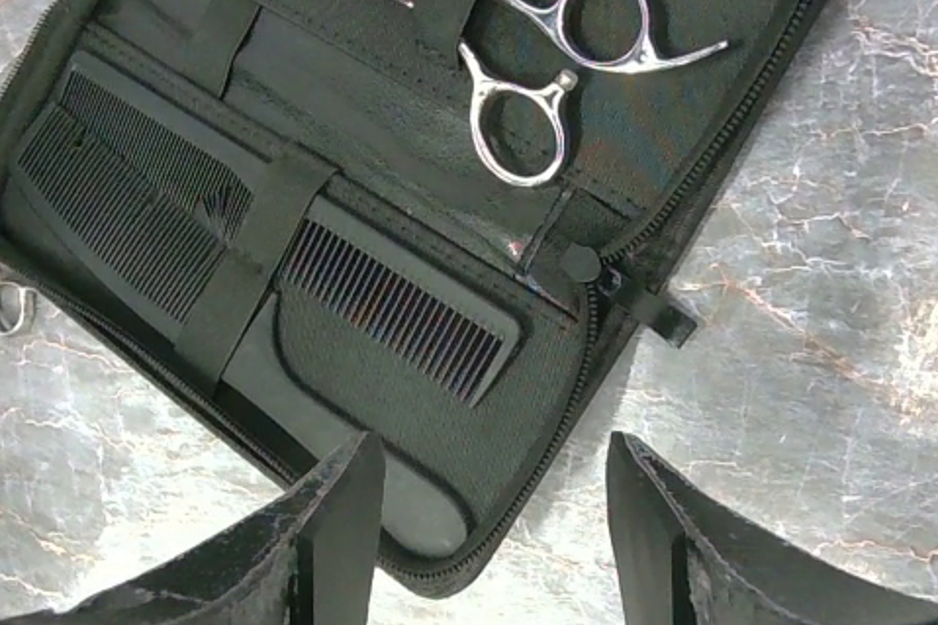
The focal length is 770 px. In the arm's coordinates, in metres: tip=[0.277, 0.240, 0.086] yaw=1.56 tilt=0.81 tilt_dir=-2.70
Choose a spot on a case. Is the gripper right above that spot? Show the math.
Case: at (228, 165)
Spot straight below the gripper: (595, 389)
Gap right in the image ≈ -0.118 m
Gap up in the image ≈ 0.062 m
Image right, in the arm's axes = (cos(yaw), sin(yaw)) = (cos(1.56), sin(1.56)) = (0.011, 1.000)
Image up, in the arm's axes = (-sin(yaw), cos(yaw)) = (-1.000, 0.011)
Move = gap right × image right + gap up × image up = -0.118 × (0.011, 1.000) + 0.062 × (-1.000, 0.011) = (-0.063, -0.117) m
Target = tip + move = (0.277, 0.240) + (-0.063, -0.117) = (0.214, 0.123) m
Length of the move = √((-0.063)² + (-0.117)²) = 0.133 m
Lined up (within 0.02 m)? 0.133 ≥ 0.02, so no
